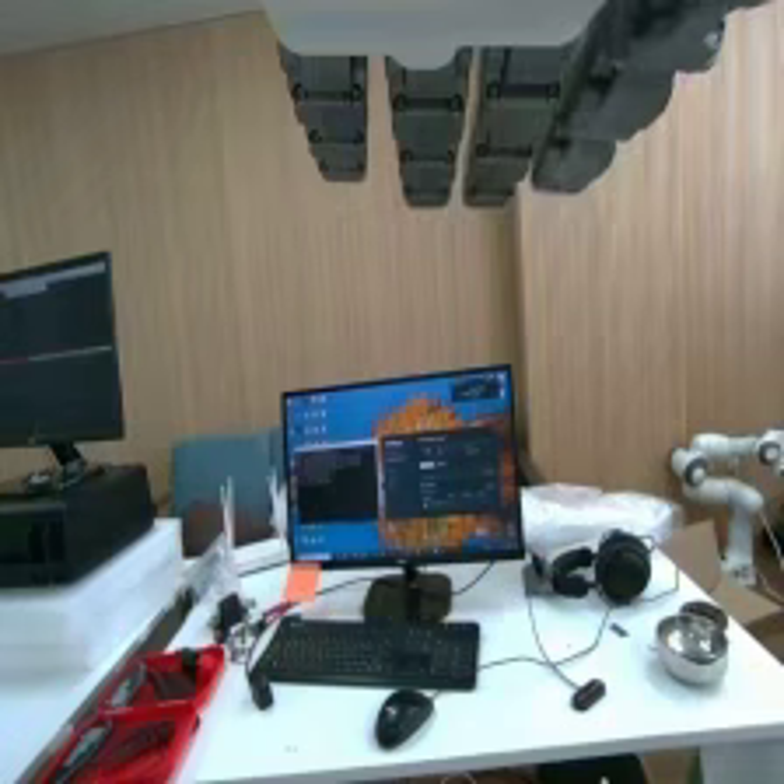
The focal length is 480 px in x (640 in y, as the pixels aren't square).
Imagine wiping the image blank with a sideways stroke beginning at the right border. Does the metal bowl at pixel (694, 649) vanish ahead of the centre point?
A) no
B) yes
B
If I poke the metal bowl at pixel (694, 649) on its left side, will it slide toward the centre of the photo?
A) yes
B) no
B
